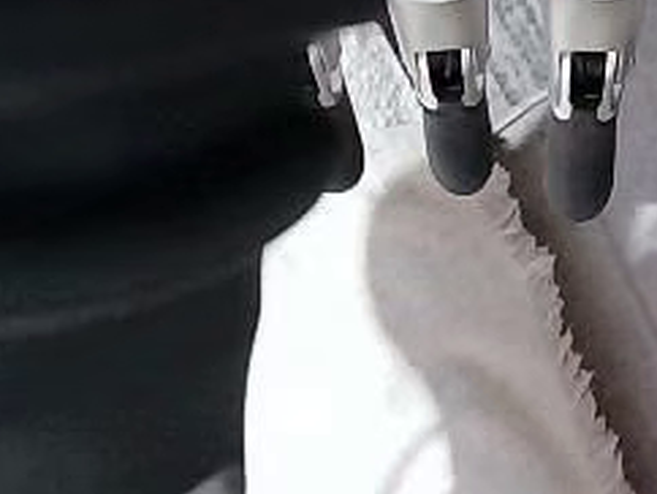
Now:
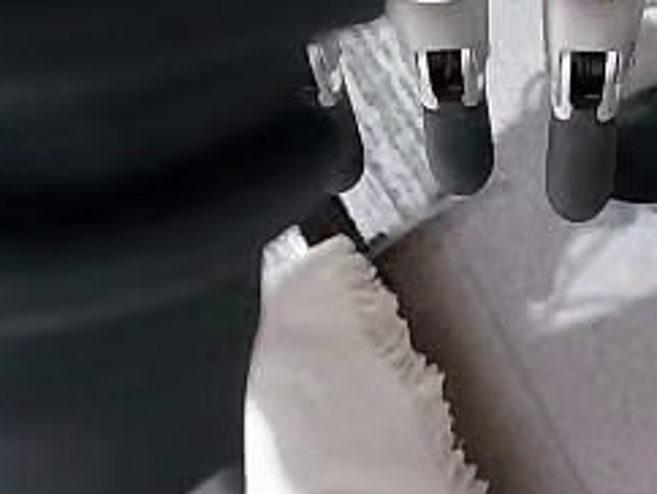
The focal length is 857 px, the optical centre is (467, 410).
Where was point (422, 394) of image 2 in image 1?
[534, 271]
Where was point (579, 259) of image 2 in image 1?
out of view
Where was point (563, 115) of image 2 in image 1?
on the gripper
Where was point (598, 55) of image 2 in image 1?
on the gripper
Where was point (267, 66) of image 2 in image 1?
on the gripper
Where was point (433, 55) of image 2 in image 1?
on the gripper
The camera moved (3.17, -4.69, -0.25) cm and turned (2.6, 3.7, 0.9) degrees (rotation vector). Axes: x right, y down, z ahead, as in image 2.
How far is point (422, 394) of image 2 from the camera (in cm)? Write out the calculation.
In image 1: (534, 271)
Lens distortion: small
Corrected for the turn = (534, 271) rotated by (-2.6, -3.7, -0.9) degrees = (476, 310)
Disparity in y = 310 - 394 = -84 px
Pixels from centre = 310 - 410 = -100 px
Depth = (focal length * move down - pixels from centre * move ahead) / disparity = (857 * (-4.69) - (-100) * (-0.25)) / (-84) = (-4019.33 - 25) / (-84) = -4044.33 / (-84) = 48.1 cm
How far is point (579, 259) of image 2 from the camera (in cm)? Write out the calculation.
In image 1: out of view, so can't triangulate
Depth by eye ~ 60.4 cm
